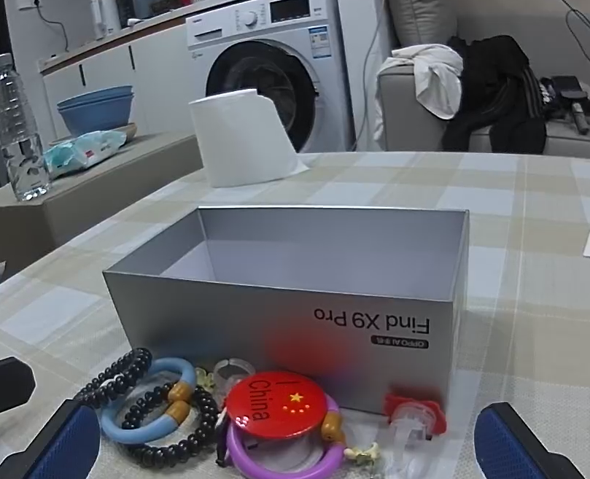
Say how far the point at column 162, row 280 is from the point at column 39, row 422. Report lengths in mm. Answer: 116 millimeters
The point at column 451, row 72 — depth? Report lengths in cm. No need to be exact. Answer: 113 centimeters
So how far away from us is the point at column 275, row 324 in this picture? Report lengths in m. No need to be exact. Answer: 0.19 meters
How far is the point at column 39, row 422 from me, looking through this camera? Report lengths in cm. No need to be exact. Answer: 21 centimeters
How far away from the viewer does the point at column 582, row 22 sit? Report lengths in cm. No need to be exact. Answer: 131 centimeters
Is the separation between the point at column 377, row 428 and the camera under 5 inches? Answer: no
